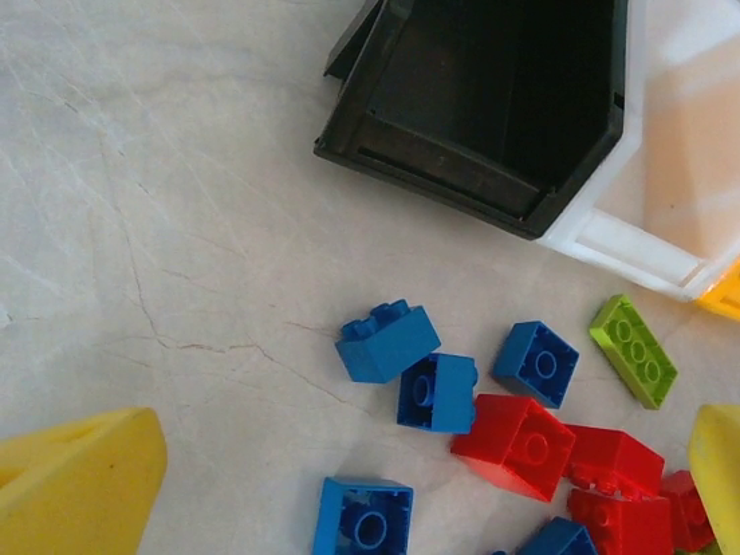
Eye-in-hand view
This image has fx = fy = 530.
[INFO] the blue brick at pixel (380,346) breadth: 2.7 cm
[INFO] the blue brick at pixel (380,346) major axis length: 4.1 cm
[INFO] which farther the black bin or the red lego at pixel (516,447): the black bin
